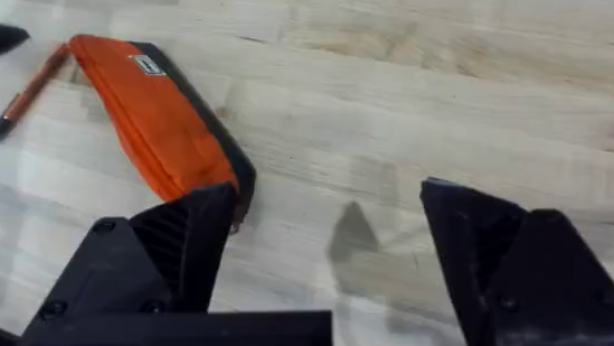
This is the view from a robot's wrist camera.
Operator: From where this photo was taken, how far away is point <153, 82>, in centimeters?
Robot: 40 cm
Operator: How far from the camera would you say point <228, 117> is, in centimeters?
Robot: 44 cm
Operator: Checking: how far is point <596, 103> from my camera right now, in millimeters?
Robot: 346 mm
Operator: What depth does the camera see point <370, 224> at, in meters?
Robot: 0.39 m
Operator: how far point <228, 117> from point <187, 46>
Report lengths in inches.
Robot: 4 in
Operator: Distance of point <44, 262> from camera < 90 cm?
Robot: yes
